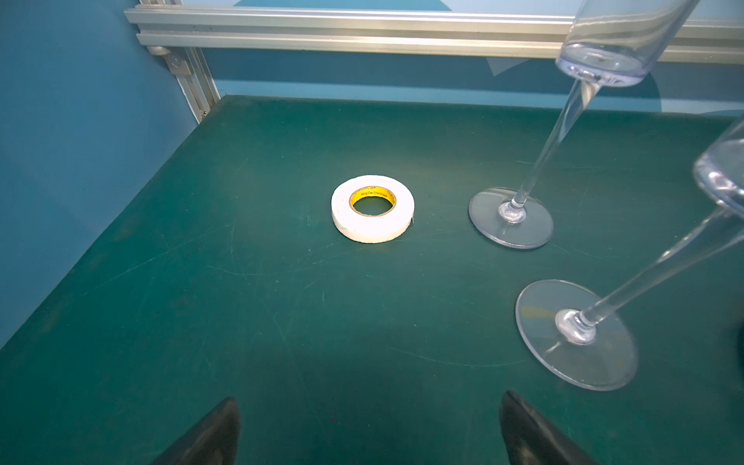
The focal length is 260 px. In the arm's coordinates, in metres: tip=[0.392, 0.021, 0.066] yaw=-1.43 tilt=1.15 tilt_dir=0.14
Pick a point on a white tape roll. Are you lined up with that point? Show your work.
White tape roll: at (373, 209)
Spot straight below the gripper: (363, 435)
Error right in the picture ≈ 0.011 m
Error up in the picture ≈ 0.162 m
Picture right, in the arm's axes = (cos(yaw), sin(yaw)) = (cos(-1.43), sin(-1.43)) = (0.140, -0.990)
Picture up, in the arm's axes = (-sin(yaw), cos(yaw)) = (0.990, 0.140)
Move = error right × picture right + error up × picture up = 0.011 × (0.140, -0.990) + 0.162 × (0.990, 0.140) = (0.162, 0.012) m
New position = tip + move = (0.392, 0.021) + (0.162, 0.012) = (0.554, 0.033) m
Distance to move = √(0.162² + 0.012²) = 0.162 m
Lined up (within 0.02 m)? 0.162 ≥ 0.02, so no
